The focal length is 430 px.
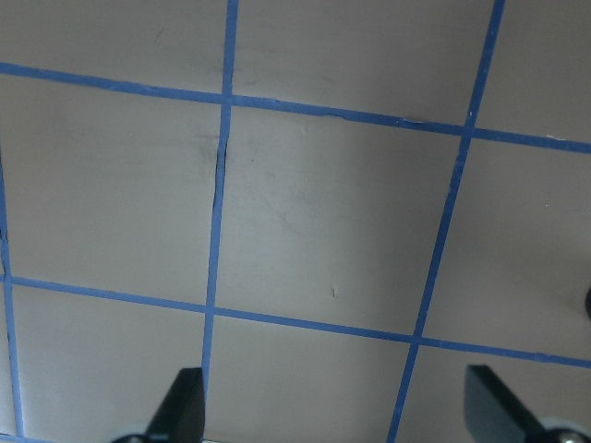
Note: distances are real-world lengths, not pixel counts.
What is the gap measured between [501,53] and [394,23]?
10.4 centimetres

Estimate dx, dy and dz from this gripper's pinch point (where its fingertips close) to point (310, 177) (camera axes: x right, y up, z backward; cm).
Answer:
(0.0, 10.3, -28.3)

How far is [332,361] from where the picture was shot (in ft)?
1.66

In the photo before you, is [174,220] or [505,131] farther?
[174,220]

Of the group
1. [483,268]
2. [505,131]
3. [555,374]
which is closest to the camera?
[505,131]

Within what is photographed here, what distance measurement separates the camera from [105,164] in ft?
1.48

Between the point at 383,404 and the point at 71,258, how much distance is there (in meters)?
0.41

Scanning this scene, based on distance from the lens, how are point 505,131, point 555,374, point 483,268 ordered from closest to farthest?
point 505,131, point 483,268, point 555,374

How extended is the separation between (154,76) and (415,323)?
38.4 cm

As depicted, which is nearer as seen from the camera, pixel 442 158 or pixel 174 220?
pixel 442 158

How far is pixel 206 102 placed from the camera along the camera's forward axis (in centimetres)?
42.7

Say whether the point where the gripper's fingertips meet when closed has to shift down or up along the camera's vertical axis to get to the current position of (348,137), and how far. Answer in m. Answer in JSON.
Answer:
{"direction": "up", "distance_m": 0.142}

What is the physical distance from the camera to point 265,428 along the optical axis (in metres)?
0.54

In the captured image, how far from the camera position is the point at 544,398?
506 millimetres

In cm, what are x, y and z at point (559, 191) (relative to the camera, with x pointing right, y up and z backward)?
(26.3, 3.0, -43.3)

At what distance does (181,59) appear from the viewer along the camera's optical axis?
16.38 inches

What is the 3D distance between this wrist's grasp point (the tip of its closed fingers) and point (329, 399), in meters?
0.40

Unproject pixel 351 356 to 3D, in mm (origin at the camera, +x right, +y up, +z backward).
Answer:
(61, -160, -504)

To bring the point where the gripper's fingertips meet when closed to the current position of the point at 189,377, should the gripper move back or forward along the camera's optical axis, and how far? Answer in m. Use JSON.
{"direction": "back", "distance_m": 0.024}

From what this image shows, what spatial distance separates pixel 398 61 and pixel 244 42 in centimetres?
14.8

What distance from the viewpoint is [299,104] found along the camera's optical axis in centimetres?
42.2

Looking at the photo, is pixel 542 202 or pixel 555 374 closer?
pixel 542 202

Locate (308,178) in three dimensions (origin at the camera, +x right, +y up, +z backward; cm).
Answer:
(1.0, 4.4, -44.4)

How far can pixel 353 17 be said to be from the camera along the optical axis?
39.6 cm

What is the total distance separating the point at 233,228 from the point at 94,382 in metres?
0.28

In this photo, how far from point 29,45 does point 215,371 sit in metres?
0.41

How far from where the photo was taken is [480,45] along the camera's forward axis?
0.40 metres
